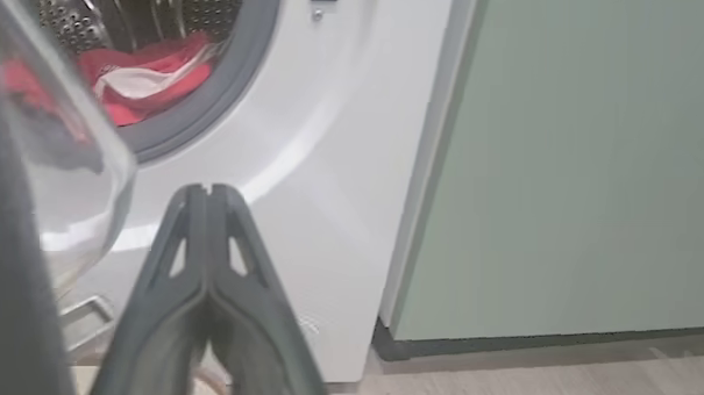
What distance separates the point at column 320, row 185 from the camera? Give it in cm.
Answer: 54.4 centimeters
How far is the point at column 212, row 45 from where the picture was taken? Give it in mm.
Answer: 544 millimeters
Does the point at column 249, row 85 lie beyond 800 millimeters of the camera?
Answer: no
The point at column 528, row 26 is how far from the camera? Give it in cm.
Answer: 52.2 centimeters
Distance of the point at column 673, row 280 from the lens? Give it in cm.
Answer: 77.6 centimeters
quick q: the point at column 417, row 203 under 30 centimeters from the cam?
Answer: no
